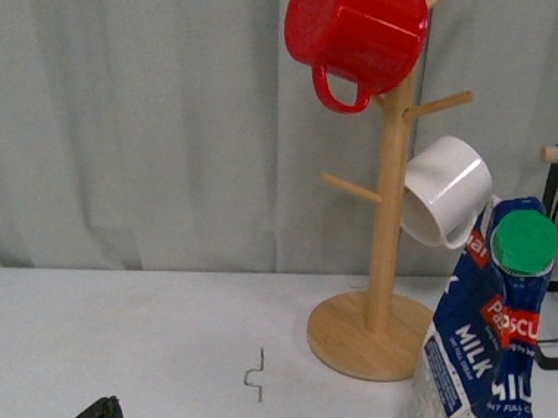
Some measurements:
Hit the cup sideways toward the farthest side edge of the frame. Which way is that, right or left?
Left
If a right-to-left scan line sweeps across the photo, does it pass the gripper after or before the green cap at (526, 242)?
After
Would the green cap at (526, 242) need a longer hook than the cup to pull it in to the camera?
No
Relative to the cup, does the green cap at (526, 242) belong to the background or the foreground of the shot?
The foreground
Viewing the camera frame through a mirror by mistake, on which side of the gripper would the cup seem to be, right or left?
Left
